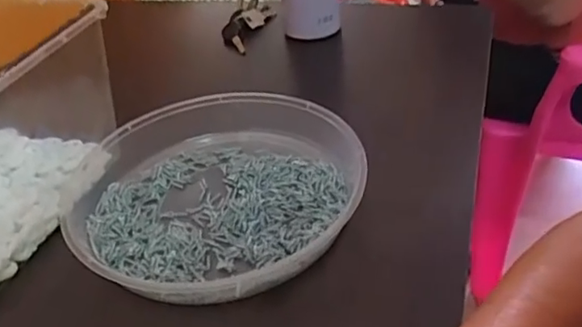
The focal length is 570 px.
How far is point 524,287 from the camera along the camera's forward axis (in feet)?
0.995

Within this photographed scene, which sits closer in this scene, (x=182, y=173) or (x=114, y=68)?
(x=182, y=173)

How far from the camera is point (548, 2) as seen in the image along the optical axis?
0.887 metres

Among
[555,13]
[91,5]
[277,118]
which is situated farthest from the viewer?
[555,13]

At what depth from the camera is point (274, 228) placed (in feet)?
1.427

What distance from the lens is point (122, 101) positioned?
107.4cm

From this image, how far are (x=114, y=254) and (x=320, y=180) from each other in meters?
0.172

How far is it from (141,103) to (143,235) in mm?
673

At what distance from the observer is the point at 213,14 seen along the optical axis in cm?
91.0

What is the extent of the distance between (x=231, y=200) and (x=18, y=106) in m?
0.301

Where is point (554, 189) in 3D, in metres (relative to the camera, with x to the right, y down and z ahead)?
(0.776, 0.076, 1.663)

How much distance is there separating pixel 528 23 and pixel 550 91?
0.401 ft

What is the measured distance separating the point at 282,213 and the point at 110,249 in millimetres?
134

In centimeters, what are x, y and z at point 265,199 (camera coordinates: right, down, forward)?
(-2.1, 2.9, 45.7)

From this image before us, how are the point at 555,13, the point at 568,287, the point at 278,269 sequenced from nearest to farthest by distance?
the point at 568,287 → the point at 278,269 → the point at 555,13

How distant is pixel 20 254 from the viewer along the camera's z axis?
0.442 metres

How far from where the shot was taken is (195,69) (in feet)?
3.326

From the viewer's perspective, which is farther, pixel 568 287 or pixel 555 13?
pixel 555 13

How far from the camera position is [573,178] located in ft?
5.471

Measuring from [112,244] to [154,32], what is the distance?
1.980 ft

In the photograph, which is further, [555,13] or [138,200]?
[555,13]

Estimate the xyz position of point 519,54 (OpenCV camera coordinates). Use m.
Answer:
(0.404, -0.193, 1.002)

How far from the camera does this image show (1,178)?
1.678 feet
